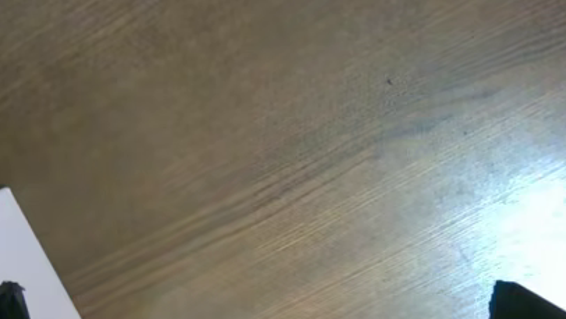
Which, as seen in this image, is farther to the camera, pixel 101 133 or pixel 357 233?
pixel 357 233

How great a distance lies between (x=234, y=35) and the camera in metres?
0.320

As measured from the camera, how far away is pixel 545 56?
338 mm

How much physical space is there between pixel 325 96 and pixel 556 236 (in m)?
0.207

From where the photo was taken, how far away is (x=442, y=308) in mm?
365

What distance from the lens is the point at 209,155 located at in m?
0.333

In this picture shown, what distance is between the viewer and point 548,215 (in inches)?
14.09

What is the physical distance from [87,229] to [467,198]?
289 millimetres

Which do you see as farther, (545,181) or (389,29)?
(545,181)

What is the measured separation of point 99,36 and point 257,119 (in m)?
0.129

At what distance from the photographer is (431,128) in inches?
13.43

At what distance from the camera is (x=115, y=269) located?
343 millimetres

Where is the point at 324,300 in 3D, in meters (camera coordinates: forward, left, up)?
(0.358, -0.031, -0.109)

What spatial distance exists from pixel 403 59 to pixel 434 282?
17.2cm

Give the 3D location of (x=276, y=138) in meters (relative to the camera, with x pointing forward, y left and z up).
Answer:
(0.335, 0.005, 0.016)

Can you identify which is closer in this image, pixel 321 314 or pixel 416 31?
pixel 416 31

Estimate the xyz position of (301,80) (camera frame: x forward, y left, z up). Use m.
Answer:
(0.329, -0.013, 0.058)

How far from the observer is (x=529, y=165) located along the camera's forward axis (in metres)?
0.350

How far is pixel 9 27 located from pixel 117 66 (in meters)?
0.084

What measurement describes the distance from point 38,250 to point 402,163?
0.922 feet

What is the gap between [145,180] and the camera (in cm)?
33.3
